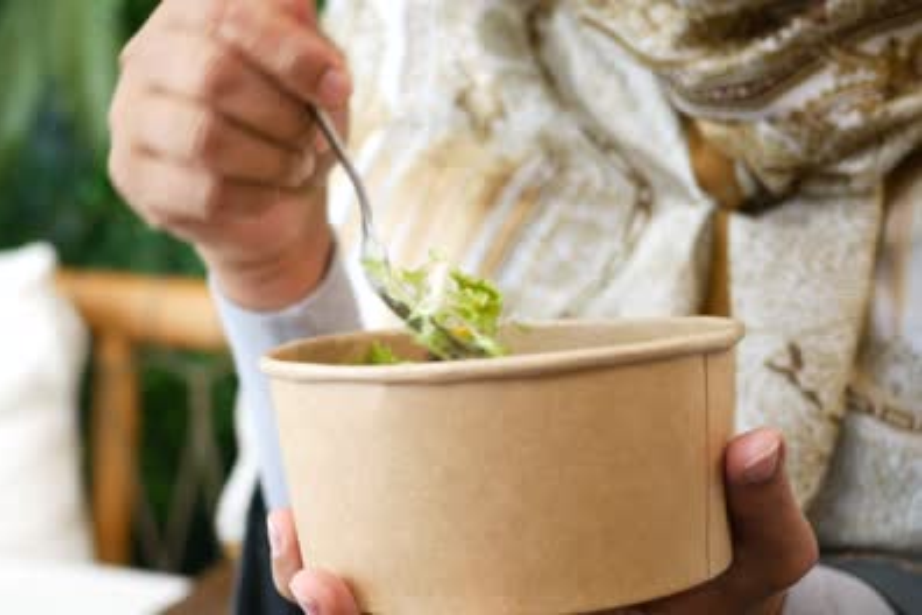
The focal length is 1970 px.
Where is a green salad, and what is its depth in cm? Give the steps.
Position in the image: (443, 310)
Opposite edges: (364, 264), (504, 348)
Size in the image = sqrt((504 - 364)^2 + (348 - 264)^2) = 163 px
Physical size: about 5.0 cm
Distance = focal length * physical size / size in the image = 1970 * 5.0 / 163 = 60.4 cm
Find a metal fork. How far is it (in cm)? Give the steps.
Position in the image: (378, 250)
Opposite edges: (310, 108), (443, 357)
Size in the image = sqrt((443 - 310)^2 + (357 - 108)^2) = 282 px
Physical size: about 9.4 cm
Distance = focal length * physical size / size in the image = 1970 * 9.4 / 282 = 65.7 cm
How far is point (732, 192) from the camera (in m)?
0.81
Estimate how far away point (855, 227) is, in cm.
76.9
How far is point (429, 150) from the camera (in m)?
0.88
